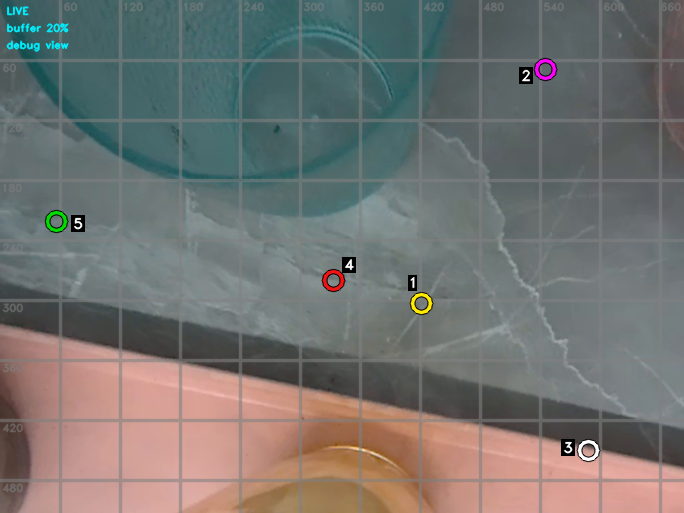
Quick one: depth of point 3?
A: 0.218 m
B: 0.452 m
A

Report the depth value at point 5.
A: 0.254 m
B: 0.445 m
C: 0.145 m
A

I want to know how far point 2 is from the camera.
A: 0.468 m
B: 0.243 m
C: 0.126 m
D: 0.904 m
B

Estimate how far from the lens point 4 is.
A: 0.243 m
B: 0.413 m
A

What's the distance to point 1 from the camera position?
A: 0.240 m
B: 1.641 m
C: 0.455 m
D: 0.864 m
A

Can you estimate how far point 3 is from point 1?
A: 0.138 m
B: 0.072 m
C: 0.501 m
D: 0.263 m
B

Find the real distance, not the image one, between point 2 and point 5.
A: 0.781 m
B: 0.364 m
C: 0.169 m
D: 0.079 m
C

